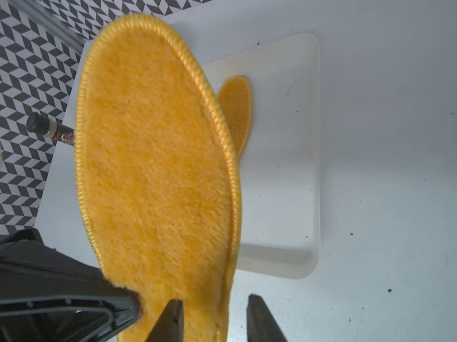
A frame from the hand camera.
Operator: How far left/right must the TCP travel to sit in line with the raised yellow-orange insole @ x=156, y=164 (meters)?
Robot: 0.020 meters to the left.
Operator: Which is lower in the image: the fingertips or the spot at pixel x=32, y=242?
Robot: The fingertips.
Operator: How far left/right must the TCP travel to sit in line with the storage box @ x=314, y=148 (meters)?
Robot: 0.142 meters to the right.
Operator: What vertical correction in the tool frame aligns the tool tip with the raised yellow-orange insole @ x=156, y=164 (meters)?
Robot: 0.050 meters up.
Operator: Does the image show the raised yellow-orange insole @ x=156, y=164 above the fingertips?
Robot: Yes.
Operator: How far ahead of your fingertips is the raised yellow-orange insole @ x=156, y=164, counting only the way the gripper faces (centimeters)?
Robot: 2.9 centimeters.
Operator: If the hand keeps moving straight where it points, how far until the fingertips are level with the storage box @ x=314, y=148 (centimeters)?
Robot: 19.7 centimeters.
